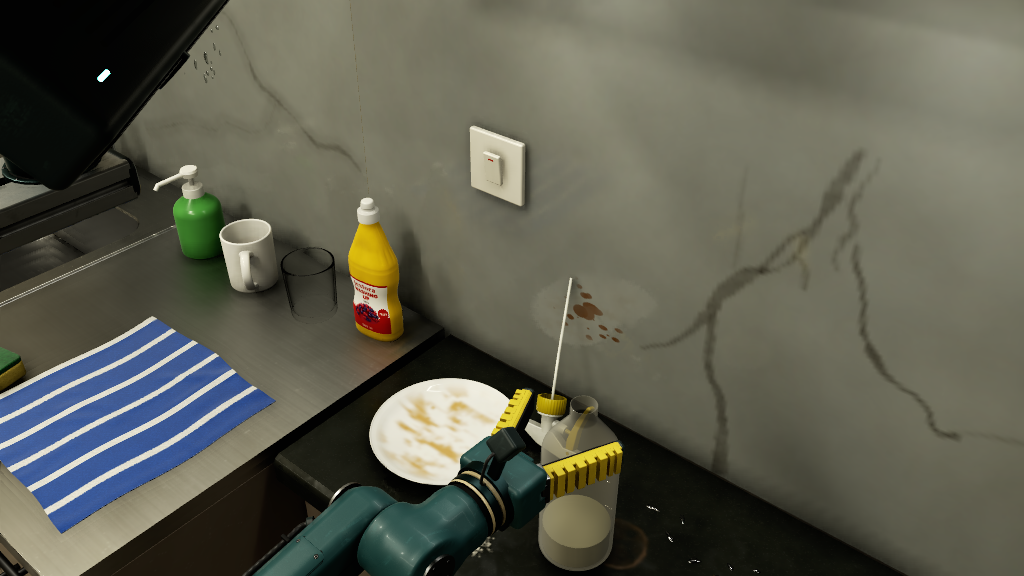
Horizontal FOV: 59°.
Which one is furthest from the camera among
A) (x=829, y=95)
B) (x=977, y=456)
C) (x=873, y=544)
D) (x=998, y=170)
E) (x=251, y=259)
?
(x=251, y=259)

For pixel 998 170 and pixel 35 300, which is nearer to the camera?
pixel 998 170

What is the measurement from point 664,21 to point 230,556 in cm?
85.8

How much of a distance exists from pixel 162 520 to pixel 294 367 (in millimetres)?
298

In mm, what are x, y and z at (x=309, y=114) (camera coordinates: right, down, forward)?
(-305, -262, 1358)

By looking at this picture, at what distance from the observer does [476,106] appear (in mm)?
1122

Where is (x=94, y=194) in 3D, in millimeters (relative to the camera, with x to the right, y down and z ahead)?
(-229, -51, 495)

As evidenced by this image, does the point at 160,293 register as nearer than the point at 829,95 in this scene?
No

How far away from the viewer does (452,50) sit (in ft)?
3.63

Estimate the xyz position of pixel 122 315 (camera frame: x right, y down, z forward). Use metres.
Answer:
(-0.604, 0.043, 1.396)

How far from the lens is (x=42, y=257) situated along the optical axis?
1846 mm

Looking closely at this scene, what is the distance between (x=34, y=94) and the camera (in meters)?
0.36

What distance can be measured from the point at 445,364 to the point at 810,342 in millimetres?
551

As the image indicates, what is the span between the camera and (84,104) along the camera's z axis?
36.9 centimetres

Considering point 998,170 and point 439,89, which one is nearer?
point 998,170

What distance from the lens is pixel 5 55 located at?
0.35m

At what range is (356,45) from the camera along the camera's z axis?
121.8 centimetres

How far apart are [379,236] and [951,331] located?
734 mm

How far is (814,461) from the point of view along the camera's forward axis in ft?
3.36

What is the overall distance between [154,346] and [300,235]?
315 mm

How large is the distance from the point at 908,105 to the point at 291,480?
0.83 metres

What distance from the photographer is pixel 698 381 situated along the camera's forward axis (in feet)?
3.56

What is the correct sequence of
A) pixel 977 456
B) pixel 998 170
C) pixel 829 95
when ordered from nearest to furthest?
pixel 998 170 → pixel 829 95 → pixel 977 456
